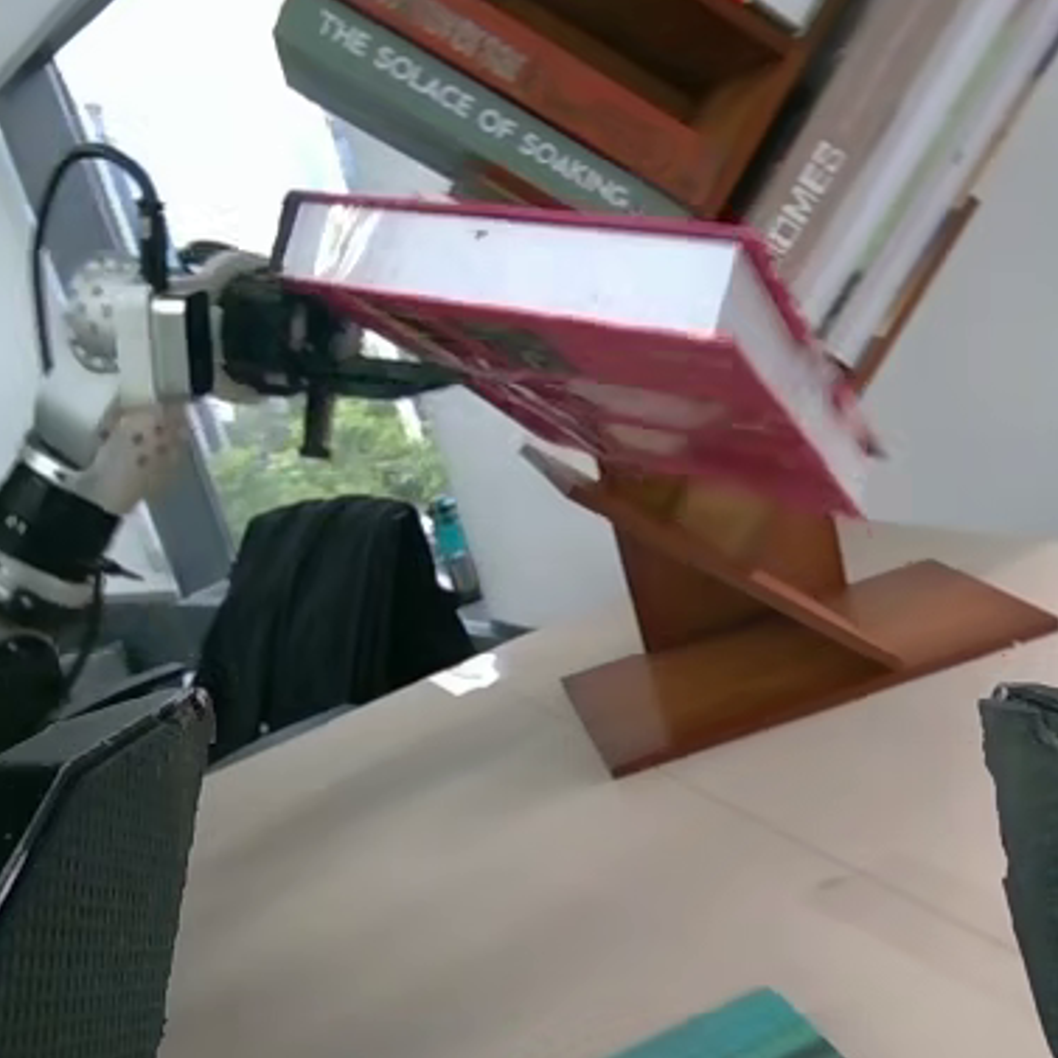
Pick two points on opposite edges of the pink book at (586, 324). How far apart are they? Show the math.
True size ~ 24.2 cm
Opposite edges: (278, 253), (844, 384)
Size in the image = sqrt((844 - 278)**2 + (384 - 253)**2) = 581 px
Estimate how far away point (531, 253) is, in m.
0.38
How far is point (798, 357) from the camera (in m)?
0.40
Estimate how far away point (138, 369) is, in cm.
52.1
